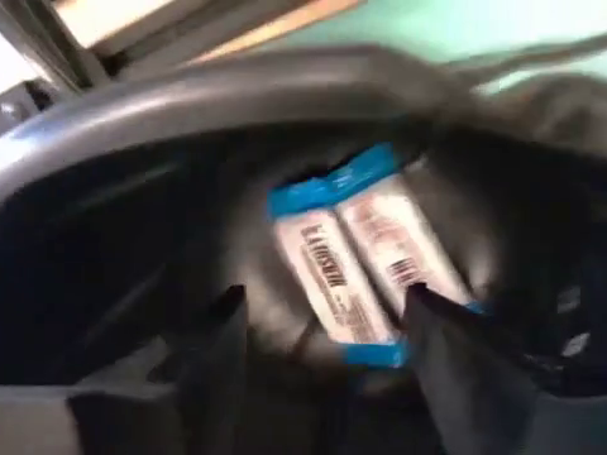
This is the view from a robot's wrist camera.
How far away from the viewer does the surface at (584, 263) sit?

roughly 17.0 centimetres

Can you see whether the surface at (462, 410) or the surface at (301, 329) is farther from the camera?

the surface at (301, 329)

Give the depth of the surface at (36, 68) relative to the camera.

roughly 16.2 centimetres

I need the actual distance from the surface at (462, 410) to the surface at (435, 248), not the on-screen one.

roughly 10.9 centimetres

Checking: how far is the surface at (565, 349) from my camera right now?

roughly 17.9 centimetres

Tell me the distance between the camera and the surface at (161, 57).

roughly 16.6 centimetres

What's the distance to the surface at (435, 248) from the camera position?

roughly 18.0 centimetres

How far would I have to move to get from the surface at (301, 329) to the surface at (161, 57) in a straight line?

roughly 14.3 centimetres

